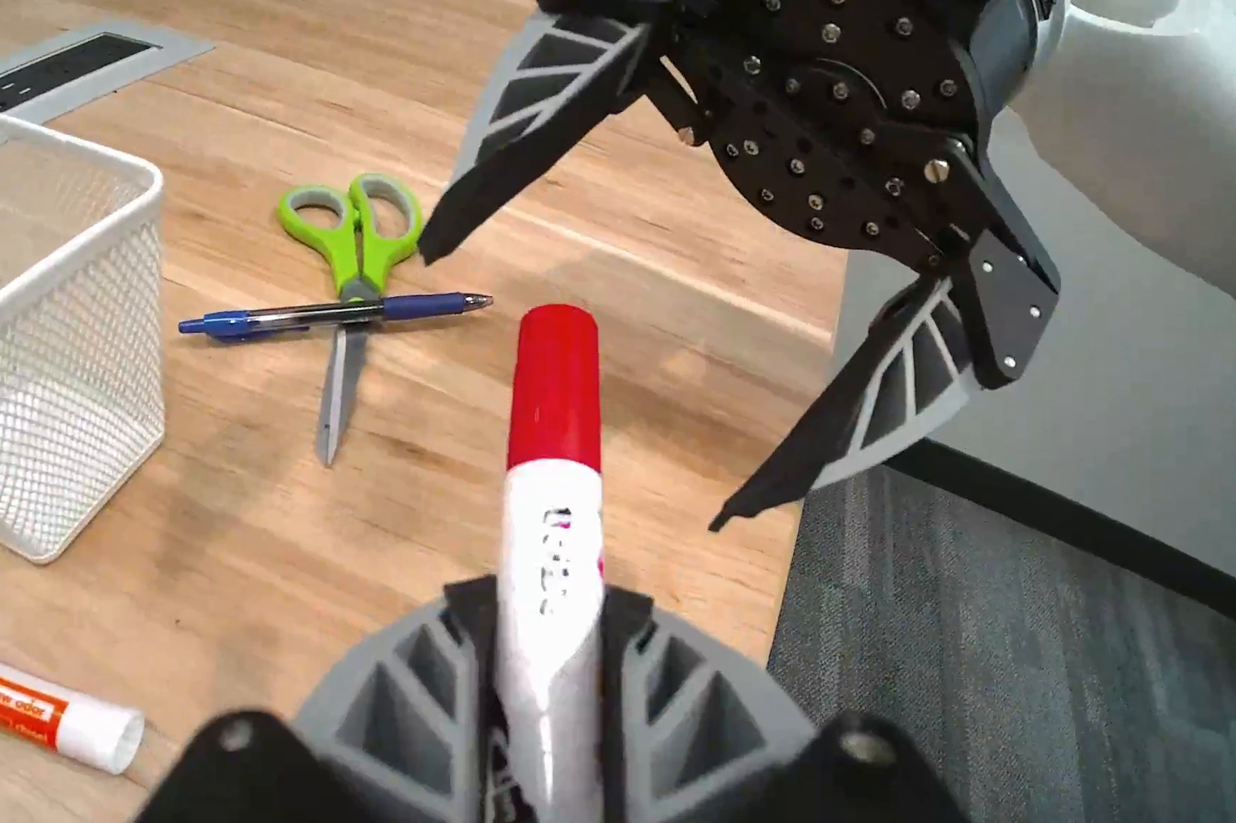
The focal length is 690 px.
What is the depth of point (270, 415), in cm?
27.9
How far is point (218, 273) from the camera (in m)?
0.33
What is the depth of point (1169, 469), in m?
1.25
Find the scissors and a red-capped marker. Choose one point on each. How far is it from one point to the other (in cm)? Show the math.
Scissors: pixel (353, 267), depth ≈ 34.3 cm
Red-capped marker: pixel (553, 505), depth ≈ 11.3 cm
Gap across the image ≈ 13.5 cm
Depth gap = 34.3 - 11.3 = 23.0 cm
Distance = √(gap across the image² + depth gap²) = √(13.5² + 23.0²) = 26.7 cm
